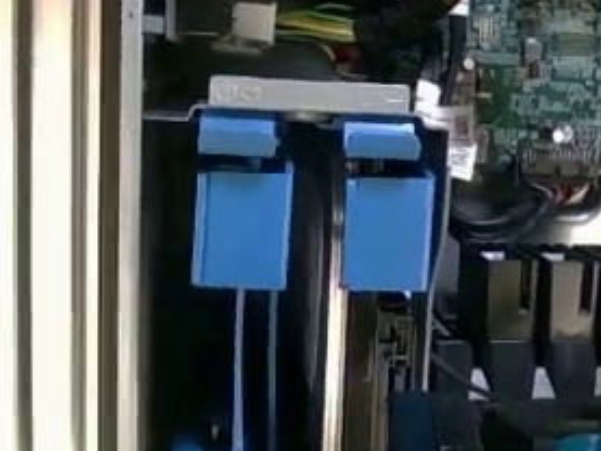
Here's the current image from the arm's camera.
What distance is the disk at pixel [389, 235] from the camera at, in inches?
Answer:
about 7.7 inches
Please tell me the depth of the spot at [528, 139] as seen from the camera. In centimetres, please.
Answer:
about 33.7 centimetres
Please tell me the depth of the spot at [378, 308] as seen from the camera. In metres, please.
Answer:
about 0.205 metres
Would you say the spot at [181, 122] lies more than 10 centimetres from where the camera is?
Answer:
yes
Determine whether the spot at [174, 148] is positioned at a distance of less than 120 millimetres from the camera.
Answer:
no
